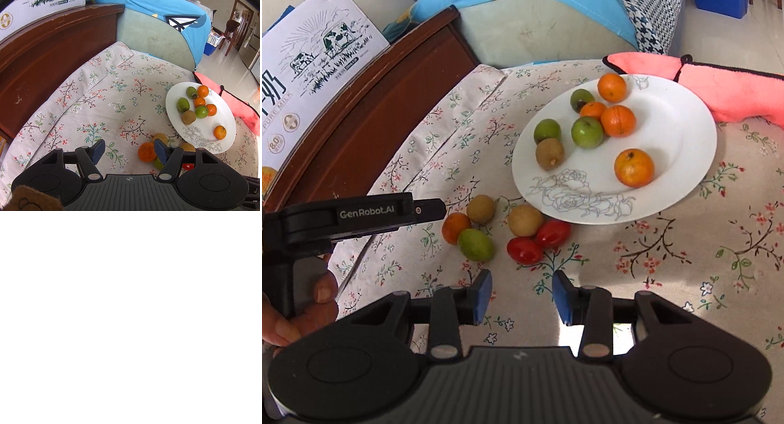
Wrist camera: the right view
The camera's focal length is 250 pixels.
what depth is the spot at pixel <713, 271> at
In millimeters, please. A rough figure will do. Spell it out. One hundred thirty-five millimetres
Tell me how far into the scene the spot at pixel <534, 345> sits, measured from the camera. In millimeters, please. A rough figure will do. Spell it out. One hundred sixty-six millimetres
Depth reading at the white plate at <678, 138>, in millimeters? A rough figure will do. Spell it out. One hundred ninety-two millimetres
Tell me how far into the scene the spot at pixel <425, 90> sits, measured from the camera. In millimeters, please. A rough figure will do. Spell it out. Three hundred ninety-nine millimetres
Quick one: depth of the spot at pixel <541, 142>, in millimeters? A rough figure will do. Spell it out. Two hundred thirty-six millimetres
Is the separation between the spot at pixel <329, 289> and the camera under 60 millimetres? No
